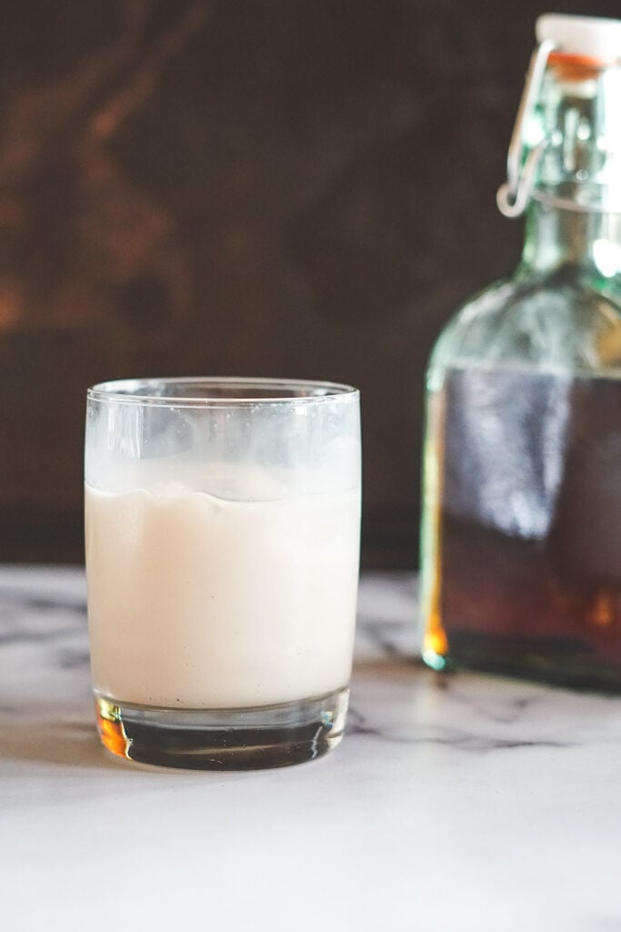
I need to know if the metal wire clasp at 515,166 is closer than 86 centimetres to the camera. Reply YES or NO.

YES

